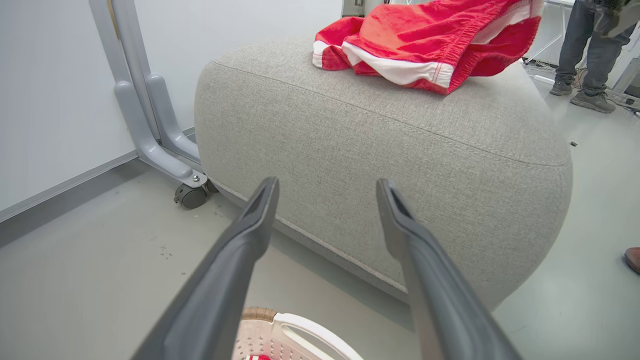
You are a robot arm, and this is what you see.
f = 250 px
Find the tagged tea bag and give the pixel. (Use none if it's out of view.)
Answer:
none
